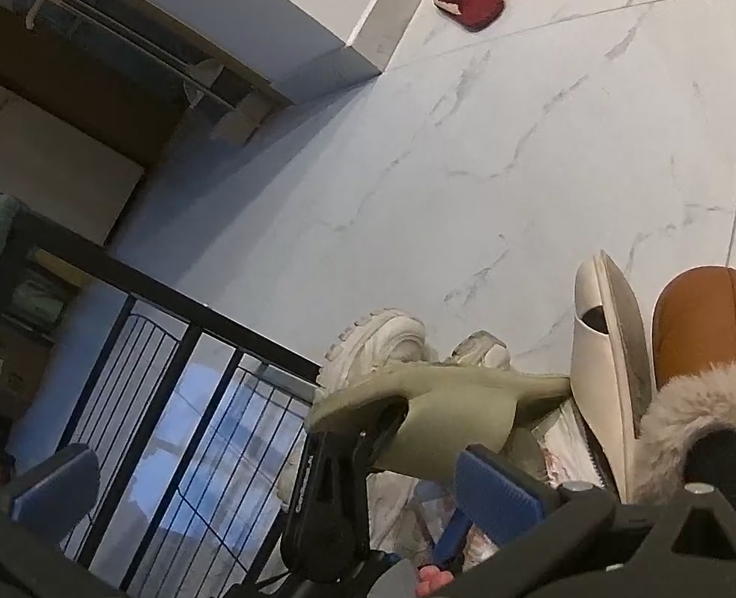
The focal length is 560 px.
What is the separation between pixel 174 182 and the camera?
2108 mm

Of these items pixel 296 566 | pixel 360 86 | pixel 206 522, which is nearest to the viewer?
pixel 296 566

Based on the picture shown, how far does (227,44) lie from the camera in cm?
125.7

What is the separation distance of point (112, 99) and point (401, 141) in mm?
2176

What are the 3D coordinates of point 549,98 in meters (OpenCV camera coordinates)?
(0.253, -0.270, 0.701)

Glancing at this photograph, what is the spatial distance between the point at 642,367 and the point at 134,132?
273.0 centimetres

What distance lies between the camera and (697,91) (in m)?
0.516

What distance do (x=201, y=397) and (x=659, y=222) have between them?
85.7cm

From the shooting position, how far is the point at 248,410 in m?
0.880

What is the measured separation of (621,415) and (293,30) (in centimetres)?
104.8

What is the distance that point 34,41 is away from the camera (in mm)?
2228

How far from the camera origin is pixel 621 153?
0.571m

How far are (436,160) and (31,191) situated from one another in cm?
237.4

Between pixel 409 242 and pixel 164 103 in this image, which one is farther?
pixel 164 103

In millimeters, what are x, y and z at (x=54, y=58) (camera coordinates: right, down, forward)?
(-1517, -1242, 2302)

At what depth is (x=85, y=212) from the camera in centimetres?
254.5

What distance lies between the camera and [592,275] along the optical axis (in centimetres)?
42.4

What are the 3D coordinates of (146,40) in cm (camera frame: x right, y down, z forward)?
(-58.4, -72.8, 134.2)

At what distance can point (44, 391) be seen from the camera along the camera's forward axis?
2.392 metres

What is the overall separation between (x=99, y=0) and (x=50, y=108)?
1.398m

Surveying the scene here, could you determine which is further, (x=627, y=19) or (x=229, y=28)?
(x=229, y=28)

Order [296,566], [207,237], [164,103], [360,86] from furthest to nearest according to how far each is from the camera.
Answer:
[164,103] → [207,237] → [360,86] → [296,566]

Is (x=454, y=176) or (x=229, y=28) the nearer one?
(x=454, y=176)
